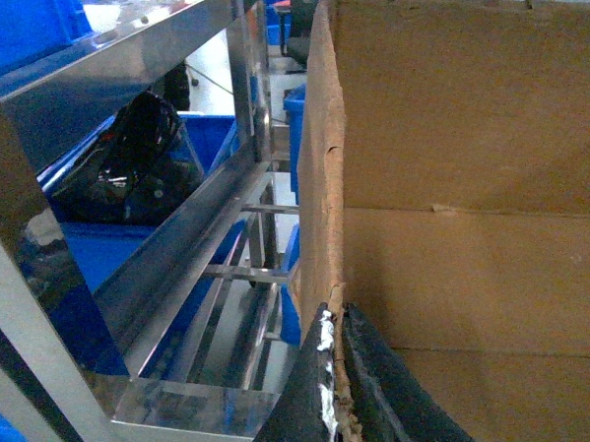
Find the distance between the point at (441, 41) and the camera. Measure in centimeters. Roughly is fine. Depth: 26 centimeters.
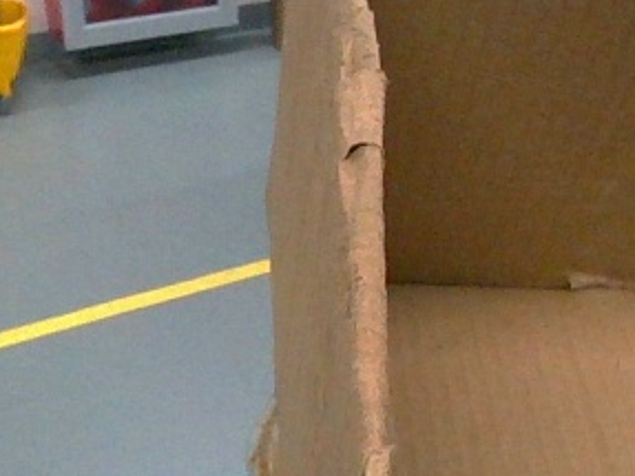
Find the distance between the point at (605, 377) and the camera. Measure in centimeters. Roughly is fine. Depth: 36 centimeters.
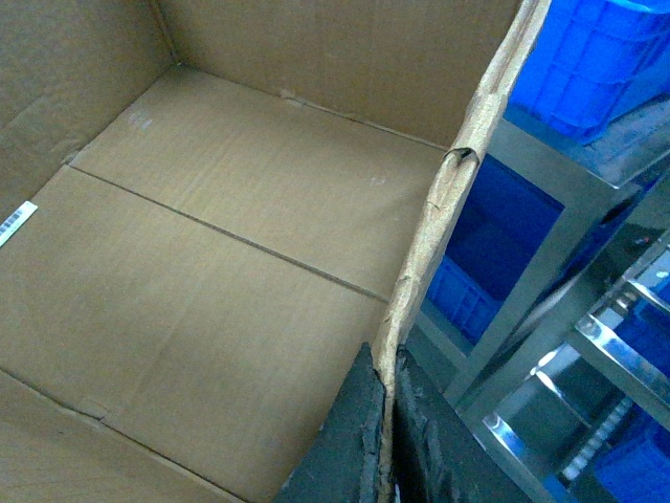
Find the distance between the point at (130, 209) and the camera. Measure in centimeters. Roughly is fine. Depth: 32 centimeters.
